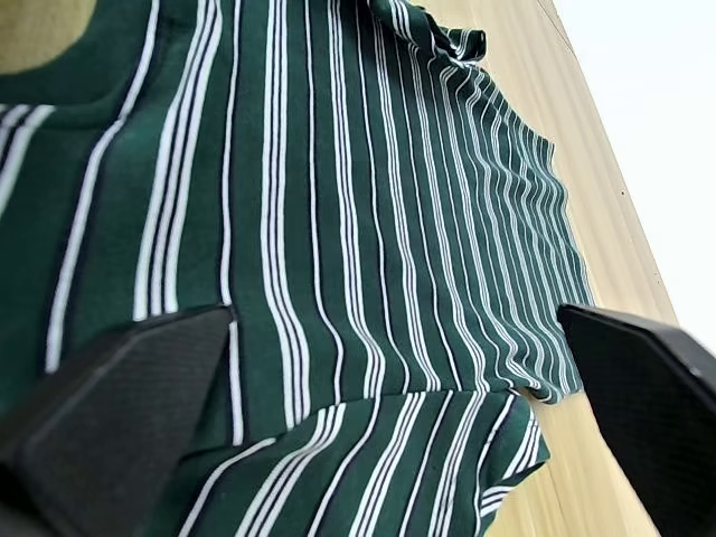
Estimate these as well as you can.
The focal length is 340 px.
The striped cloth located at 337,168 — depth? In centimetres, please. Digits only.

16.8

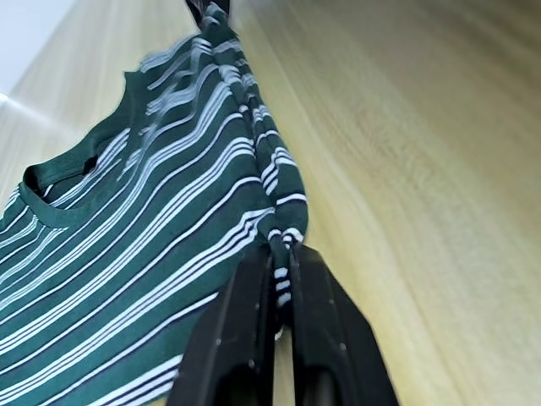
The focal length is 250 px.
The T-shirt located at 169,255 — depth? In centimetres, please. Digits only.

12.4

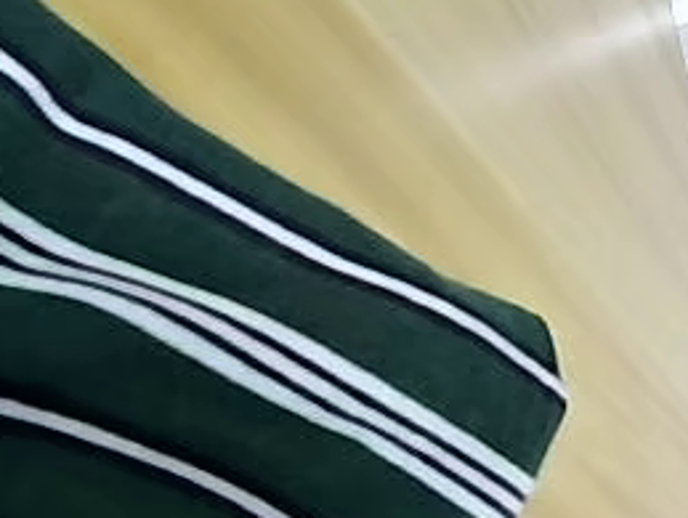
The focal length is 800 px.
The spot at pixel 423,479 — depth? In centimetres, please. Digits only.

13.6

